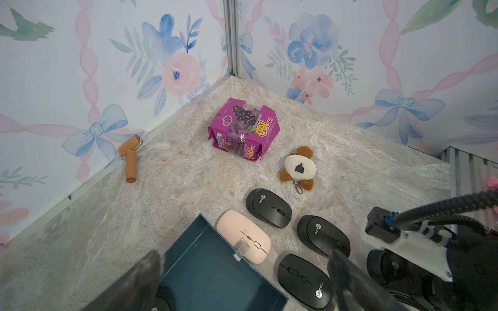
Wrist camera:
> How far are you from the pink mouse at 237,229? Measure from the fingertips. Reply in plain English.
25 cm in a straight line.
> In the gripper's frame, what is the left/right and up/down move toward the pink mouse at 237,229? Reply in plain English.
It's 2 cm left and 17 cm down in the gripper's frame.
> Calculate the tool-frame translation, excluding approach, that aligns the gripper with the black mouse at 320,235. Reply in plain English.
Shift 14 cm right and 18 cm down.
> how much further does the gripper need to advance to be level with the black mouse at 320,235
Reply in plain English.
Approximately 16 cm.
